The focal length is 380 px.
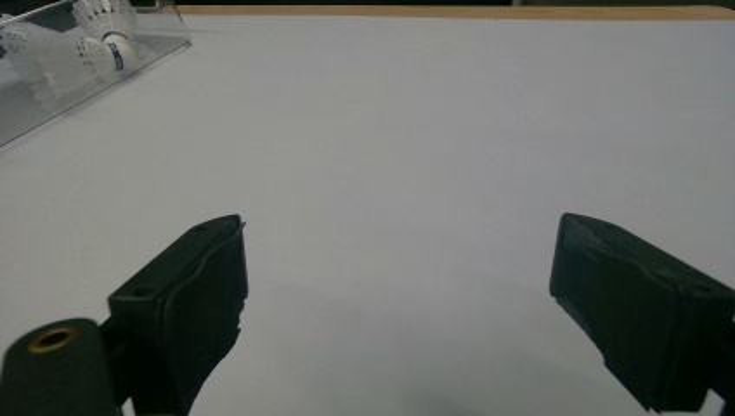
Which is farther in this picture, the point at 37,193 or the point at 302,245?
the point at 37,193

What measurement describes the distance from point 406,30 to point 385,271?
29.7 centimetres

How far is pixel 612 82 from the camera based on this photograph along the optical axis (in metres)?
0.264

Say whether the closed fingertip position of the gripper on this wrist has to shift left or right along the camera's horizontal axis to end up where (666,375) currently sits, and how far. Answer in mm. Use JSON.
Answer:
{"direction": "right", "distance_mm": 42}

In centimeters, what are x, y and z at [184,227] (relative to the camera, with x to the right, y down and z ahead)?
(-10.2, 1.1, 21.0)

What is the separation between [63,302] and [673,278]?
9.29 inches

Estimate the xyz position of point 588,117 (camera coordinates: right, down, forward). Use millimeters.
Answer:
(141, -58, 238)

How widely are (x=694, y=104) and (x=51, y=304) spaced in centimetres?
37.8

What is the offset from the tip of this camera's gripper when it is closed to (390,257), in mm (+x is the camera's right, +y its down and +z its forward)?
(2, 17, 66)

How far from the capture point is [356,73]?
322mm

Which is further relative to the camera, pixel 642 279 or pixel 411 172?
pixel 411 172

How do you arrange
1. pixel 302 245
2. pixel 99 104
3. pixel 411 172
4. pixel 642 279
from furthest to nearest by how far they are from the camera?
pixel 99 104, pixel 411 172, pixel 302 245, pixel 642 279

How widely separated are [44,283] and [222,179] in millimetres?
105

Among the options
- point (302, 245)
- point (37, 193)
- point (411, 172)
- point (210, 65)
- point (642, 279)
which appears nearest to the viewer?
point (642, 279)

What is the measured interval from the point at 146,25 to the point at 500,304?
1.515 ft

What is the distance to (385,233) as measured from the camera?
0.189 meters

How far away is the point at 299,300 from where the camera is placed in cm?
16.7

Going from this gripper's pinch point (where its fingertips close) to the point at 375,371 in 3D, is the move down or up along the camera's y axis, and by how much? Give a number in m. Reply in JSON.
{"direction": "down", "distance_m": 0.055}

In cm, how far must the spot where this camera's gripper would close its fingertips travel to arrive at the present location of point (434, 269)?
6.5

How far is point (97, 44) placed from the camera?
0.361 meters

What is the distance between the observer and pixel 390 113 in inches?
10.61

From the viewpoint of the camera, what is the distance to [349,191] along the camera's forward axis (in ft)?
0.706

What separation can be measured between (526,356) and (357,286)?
0.072 metres

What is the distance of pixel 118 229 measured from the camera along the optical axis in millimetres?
217

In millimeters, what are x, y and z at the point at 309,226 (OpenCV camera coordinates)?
(-30, 10, 200)

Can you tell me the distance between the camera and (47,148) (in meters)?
0.298

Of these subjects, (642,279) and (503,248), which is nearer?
(642,279)
